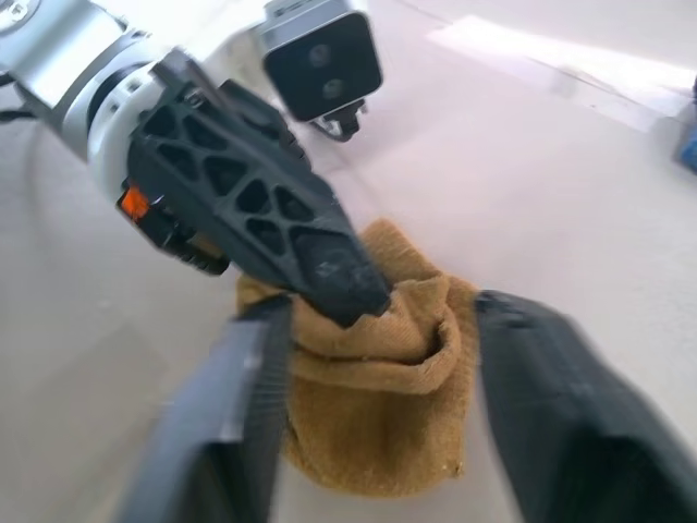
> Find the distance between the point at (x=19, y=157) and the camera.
25.8 cm
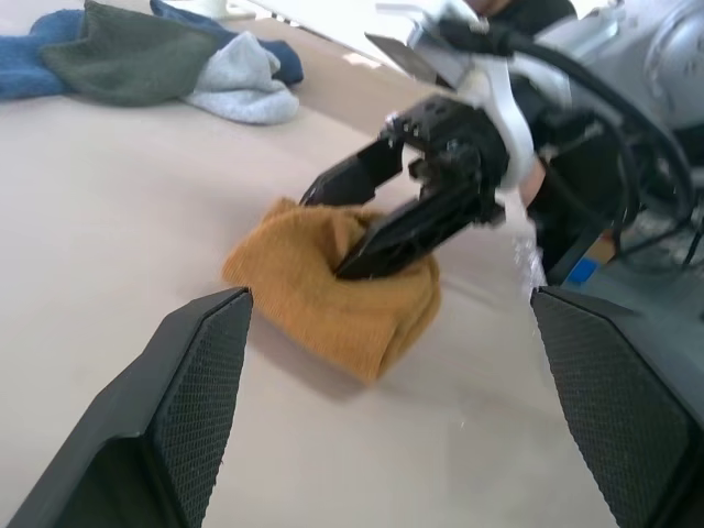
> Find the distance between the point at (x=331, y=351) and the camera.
17.1 cm
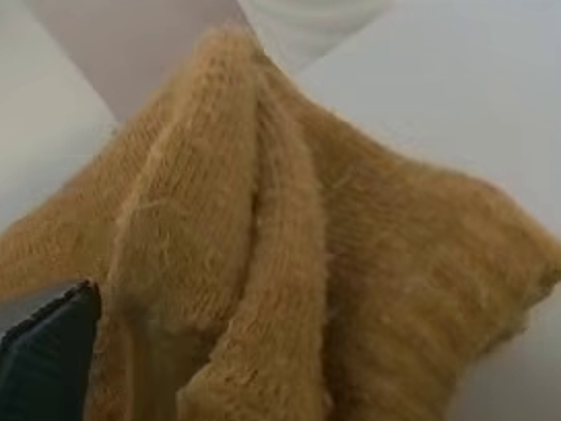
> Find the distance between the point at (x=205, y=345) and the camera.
9.0 cm
